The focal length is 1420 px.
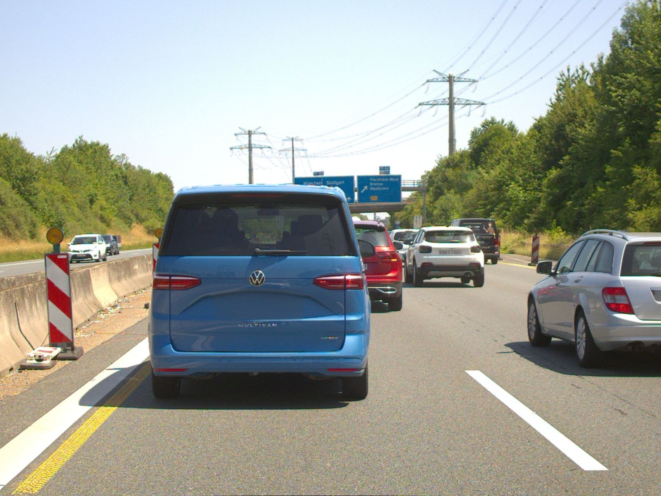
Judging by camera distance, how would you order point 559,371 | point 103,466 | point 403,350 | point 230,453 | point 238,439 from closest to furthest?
point 103,466 → point 230,453 → point 238,439 → point 559,371 → point 403,350

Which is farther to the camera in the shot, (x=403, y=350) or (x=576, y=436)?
(x=403, y=350)

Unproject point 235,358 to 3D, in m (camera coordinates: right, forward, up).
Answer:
(-0.77, 11.49, -0.89)

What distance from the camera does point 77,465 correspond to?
9.11m

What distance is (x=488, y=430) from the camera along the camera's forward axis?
10541 mm

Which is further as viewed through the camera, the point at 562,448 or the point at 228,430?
the point at 228,430

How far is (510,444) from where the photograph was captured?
9884mm

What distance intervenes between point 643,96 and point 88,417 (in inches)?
2764

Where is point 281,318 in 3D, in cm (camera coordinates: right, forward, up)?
(-40, 1156, -57)

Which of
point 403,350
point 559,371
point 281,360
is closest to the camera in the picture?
point 281,360

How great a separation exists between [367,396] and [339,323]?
81cm

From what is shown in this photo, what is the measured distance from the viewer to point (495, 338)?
19.0 m

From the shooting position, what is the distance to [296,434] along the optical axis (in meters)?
10.3

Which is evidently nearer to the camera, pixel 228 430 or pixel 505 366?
pixel 228 430

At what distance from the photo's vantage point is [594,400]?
1239 centimetres

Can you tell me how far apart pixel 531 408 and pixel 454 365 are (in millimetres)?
3656

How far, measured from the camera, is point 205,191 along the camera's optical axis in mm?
11896

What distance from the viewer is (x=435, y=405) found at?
11.9 metres

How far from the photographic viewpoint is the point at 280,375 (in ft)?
37.5

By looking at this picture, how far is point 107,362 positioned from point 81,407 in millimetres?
4040

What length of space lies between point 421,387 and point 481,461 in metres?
4.19

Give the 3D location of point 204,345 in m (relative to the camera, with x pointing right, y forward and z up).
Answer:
(-1.03, 11.55, -0.79)

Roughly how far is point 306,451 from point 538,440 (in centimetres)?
173
